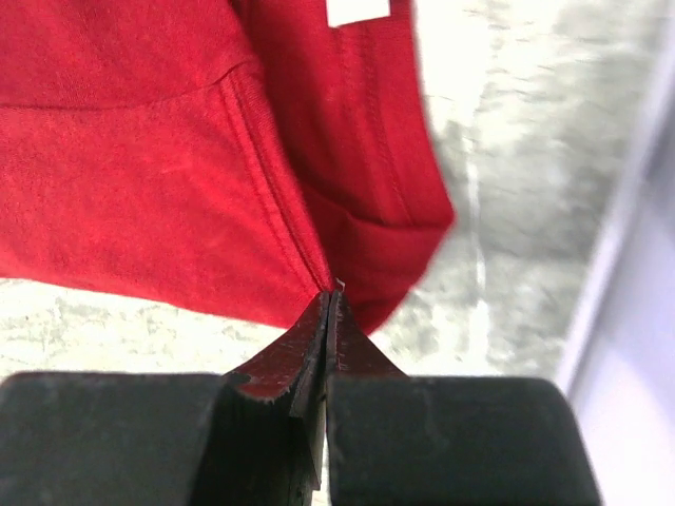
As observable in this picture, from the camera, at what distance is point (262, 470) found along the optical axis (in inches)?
2.01

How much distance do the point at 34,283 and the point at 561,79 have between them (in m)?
0.261

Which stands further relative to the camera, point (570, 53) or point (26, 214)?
point (26, 214)

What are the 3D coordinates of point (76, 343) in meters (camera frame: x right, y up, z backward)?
(-0.153, -0.052, -0.233)

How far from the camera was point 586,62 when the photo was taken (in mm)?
136

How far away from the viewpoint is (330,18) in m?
0.135

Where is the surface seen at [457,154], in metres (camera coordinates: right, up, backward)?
(0.042, 0.036, -0.156)

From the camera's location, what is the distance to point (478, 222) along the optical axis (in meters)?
0.167

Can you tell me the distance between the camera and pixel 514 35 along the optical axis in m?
0.135

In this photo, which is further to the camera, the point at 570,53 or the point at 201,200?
the point at 201,200

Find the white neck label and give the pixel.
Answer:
[357,12]

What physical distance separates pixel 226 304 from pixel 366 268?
71 millimetres

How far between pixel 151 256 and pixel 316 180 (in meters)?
0.087

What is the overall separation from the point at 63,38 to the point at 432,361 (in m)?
0.203

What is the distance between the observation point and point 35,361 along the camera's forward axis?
246 millimetres

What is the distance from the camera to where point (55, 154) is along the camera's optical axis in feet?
0.564

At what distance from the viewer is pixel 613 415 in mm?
202

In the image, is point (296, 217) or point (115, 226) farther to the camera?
point (115, 226)
